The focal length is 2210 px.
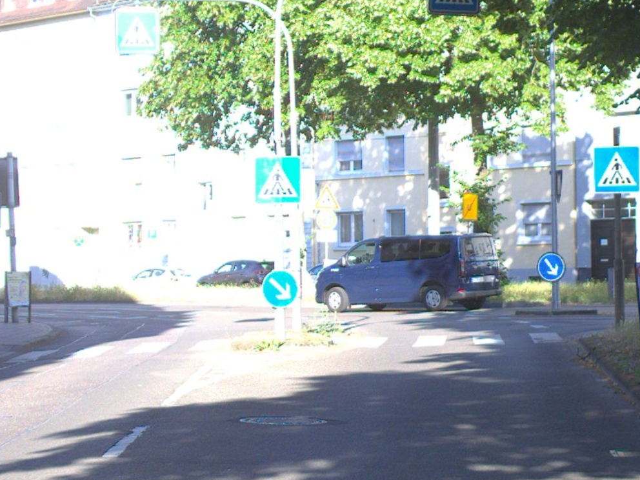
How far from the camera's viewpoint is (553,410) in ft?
70.9

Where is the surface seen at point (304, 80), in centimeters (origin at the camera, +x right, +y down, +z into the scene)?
(-47, -465, 6501)

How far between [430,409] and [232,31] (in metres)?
48.1

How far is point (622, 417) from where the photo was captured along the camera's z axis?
20.6 m

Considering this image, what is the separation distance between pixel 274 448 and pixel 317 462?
2.93 feet

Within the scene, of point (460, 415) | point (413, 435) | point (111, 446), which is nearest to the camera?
point (111, 446)

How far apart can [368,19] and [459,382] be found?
3435 cm

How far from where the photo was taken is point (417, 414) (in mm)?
20586

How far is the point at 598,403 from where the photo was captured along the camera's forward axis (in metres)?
22.4

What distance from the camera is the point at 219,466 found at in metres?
15.4

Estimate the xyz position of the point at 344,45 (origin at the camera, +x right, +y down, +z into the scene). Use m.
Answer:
(0.70, -5.57, 63.88)

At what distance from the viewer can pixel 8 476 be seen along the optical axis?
48.9 feet

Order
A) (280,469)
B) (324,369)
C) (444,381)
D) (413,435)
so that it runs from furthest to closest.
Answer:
(324,369)
(444,381)
(413,435)
(280,469)

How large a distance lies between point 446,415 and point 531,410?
1.09m

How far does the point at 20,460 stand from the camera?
1612 centimetres

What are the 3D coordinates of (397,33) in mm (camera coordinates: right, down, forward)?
(2080, -5519, 59653)

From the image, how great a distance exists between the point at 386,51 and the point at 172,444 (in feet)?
142

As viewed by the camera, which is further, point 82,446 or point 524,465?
point 82,446

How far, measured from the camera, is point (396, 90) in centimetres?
6327

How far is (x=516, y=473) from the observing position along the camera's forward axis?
15.4 metres

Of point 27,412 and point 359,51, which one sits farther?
point 359,51

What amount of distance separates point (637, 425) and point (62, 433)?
517 cm

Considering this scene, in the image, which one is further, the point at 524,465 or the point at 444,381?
the point at 444,381
